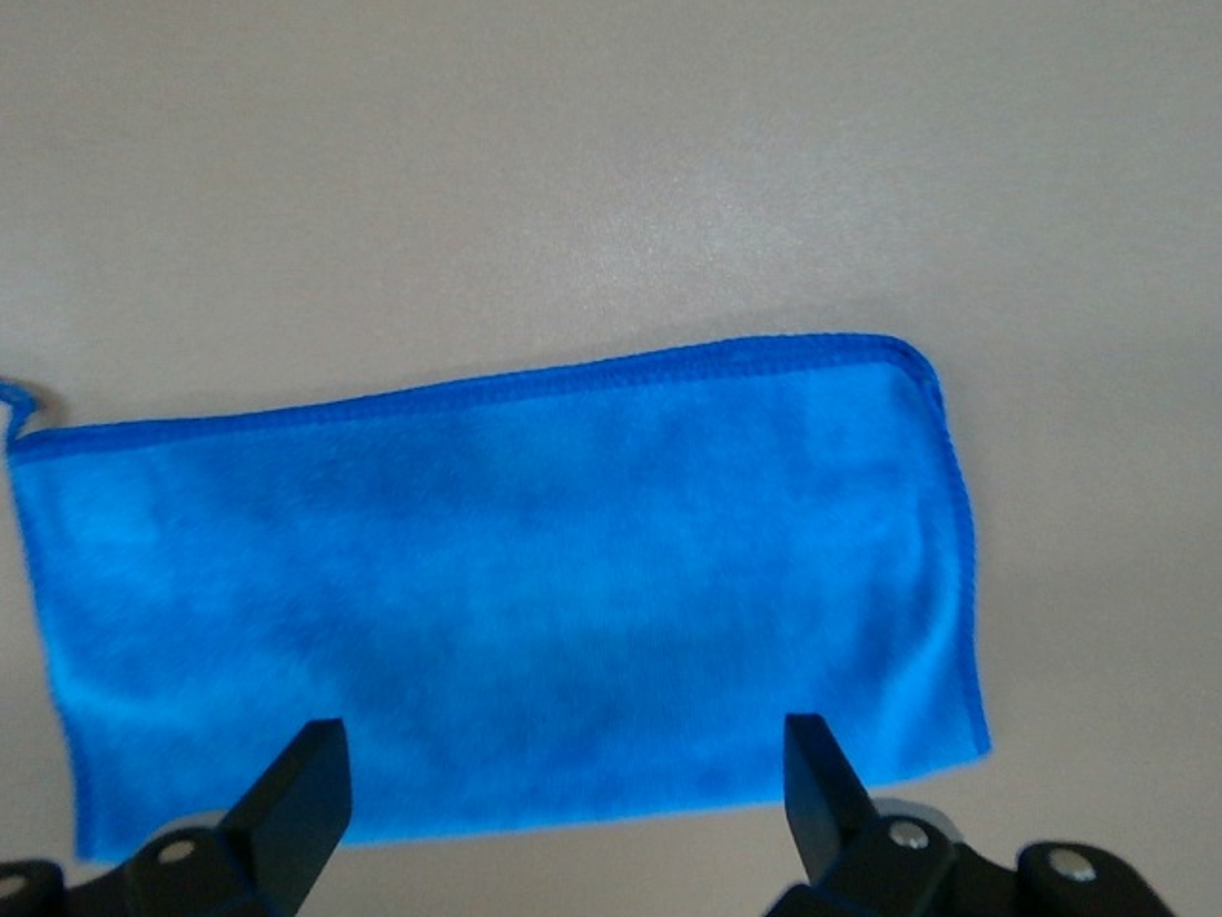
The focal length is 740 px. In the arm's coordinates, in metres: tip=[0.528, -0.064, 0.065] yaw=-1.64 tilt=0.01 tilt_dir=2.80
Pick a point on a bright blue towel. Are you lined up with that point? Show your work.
Bright blue towel: pixel (562, 587)
Going straight down, the gripper lands at: (580, 616)
Offset right in the picture ≈ -0.006 m
Offset up in the picture ≈ 0.010 m
Picture right, in the arm's axes = (cos(yaw), sin(yaw)) = (cos(-1.64), sin(-1.64)) = (-0.069, -0.998)
Picture up, in the arm's axes = (-sin(yaw), cos(yaw)) = (0.998, -0.069)
Move = offset right * picture right + offset up * picture up = -0.006 * (-0.069, -0.998) + 0.010 * (0.998, -0.069) = (0.010, 0.005) m
Target = tip + move = (0.528, -0.064) + (0.010, 0.005) = (0.538, -0.059) m
Length of the move = sqrt(0.010^2 + 0.005^2) = 0.011 m
Lined up (within 0.02 m)? 0.011 < 0.02, so yes
